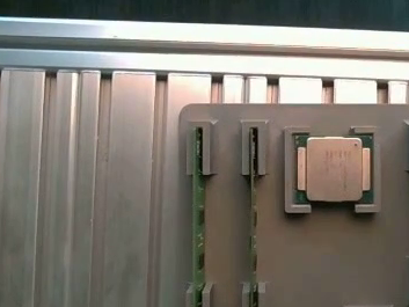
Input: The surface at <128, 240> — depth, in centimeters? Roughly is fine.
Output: Estimated at 33 cm.
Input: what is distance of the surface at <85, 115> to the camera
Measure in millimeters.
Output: It's roughly 340 mm from the lens.
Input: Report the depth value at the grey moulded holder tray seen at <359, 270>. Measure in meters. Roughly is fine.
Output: It's 0.31 m away.
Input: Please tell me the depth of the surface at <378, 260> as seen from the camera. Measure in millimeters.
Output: Approximately 306 mm.
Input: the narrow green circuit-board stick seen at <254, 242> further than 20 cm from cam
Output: yes
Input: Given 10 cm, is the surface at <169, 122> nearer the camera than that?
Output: no
